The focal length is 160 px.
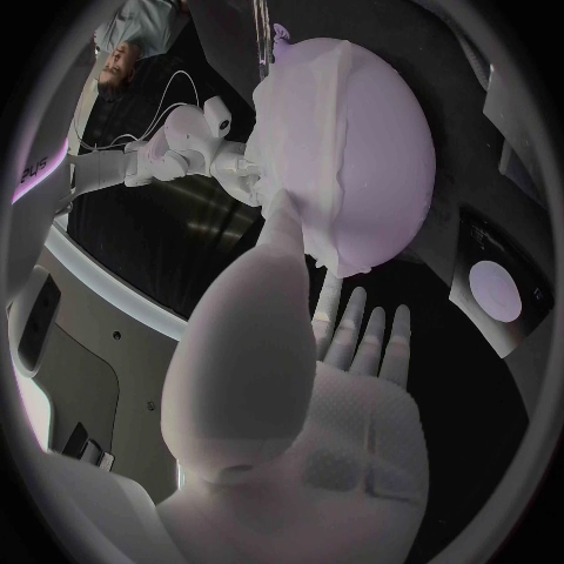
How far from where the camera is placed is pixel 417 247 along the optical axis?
0.753 feet

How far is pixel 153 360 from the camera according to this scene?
1154 millimetres

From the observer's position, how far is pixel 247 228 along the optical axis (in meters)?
1.30

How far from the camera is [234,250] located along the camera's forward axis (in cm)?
138.5

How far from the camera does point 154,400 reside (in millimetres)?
995

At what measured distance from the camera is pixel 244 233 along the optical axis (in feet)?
4.32
